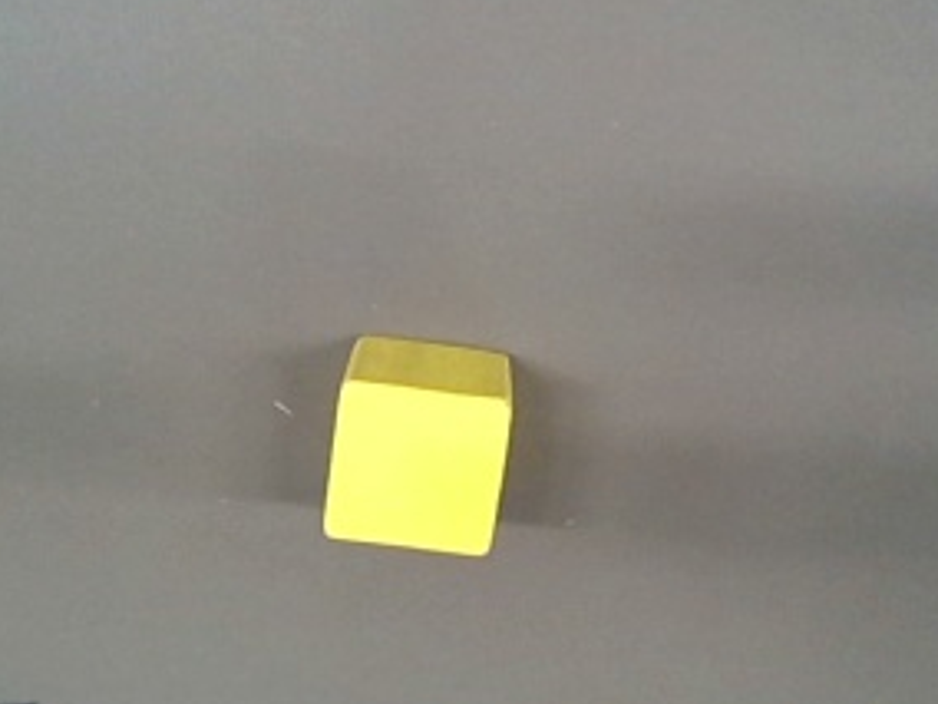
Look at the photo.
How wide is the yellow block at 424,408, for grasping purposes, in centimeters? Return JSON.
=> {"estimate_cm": 5.0}
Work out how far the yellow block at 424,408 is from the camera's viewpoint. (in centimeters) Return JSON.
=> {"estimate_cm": 36.6}
